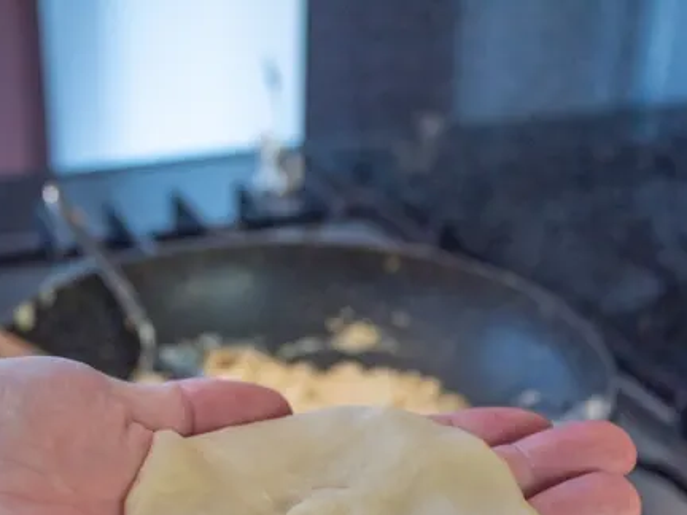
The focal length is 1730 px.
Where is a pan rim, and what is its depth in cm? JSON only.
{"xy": [387, 250], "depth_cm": 87.4}
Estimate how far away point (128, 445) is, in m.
0.629
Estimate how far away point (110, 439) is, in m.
0.628
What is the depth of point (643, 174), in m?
0.994
